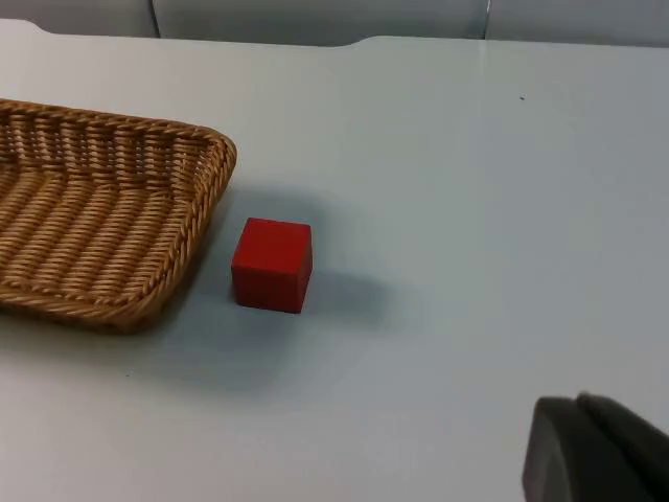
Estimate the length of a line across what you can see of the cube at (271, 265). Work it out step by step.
Actual size ≈ 6.7 cm
Edge pixels: (265, 308), (278, 220)
Size in the image = √((278 − 265)² + (308 − 220)²) = 89 px
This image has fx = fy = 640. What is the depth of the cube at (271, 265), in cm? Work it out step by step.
Distance from the camera = focal length × actual size ÷ size in the image = 640 × 6.7 ÷ 89 = 48.2 cm
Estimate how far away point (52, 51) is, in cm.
73.3
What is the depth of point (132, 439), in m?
0.413
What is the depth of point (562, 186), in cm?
57.8
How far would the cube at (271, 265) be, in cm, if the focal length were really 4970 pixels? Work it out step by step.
Distance from the camera = focal length × actual size ÷ size in the image = 4970 × 6.7 ÷ 89 = 374.1 cm
